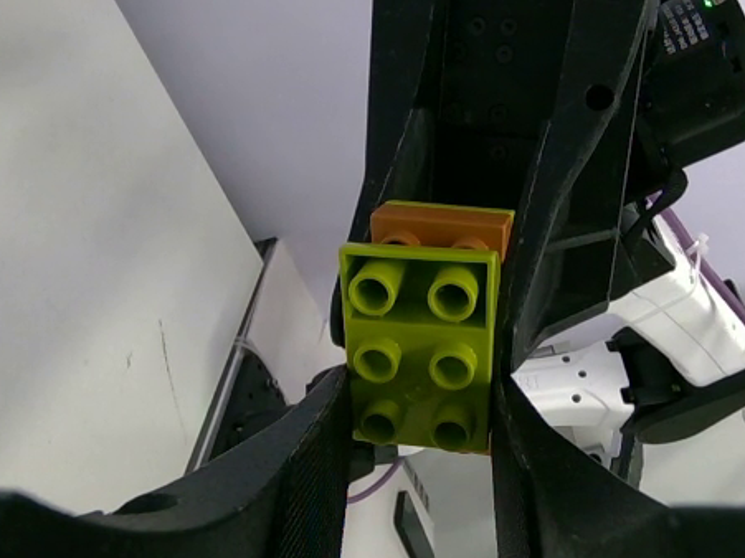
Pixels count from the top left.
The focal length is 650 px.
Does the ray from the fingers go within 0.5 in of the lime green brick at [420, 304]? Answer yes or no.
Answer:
No.
